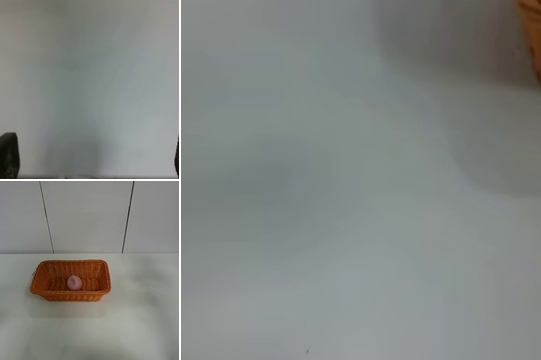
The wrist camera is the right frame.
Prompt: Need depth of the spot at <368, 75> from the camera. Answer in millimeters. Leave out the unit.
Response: 431

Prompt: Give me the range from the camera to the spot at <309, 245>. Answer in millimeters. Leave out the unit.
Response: 367

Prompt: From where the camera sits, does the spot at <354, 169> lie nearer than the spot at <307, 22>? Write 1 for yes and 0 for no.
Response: 1

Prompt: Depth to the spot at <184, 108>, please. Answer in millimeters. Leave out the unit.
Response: 410

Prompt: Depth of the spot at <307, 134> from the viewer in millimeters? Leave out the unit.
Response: 404

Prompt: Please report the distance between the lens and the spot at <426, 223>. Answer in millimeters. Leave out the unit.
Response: 375

